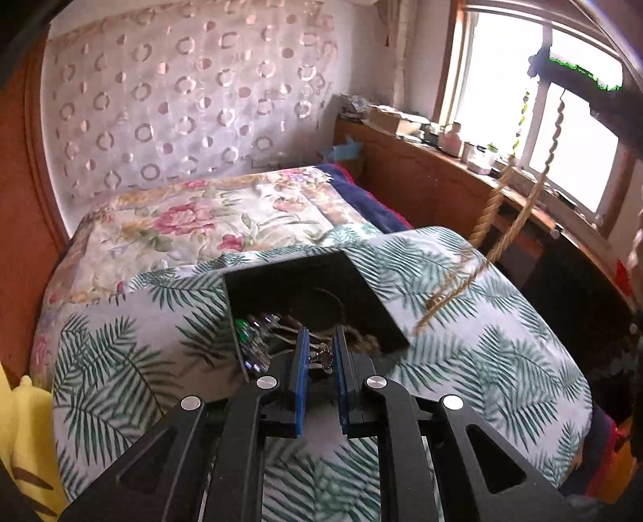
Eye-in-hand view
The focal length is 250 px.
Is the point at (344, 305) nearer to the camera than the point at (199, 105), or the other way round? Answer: point at (344, 305)
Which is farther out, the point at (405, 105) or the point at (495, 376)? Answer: point at (405, 105)
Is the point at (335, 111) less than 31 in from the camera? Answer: No.
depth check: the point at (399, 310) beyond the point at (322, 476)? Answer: Yes.
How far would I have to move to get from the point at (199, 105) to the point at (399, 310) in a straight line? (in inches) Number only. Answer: 74.7
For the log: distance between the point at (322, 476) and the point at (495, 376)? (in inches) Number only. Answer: 8.7
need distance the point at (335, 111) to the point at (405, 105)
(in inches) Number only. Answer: 24.5
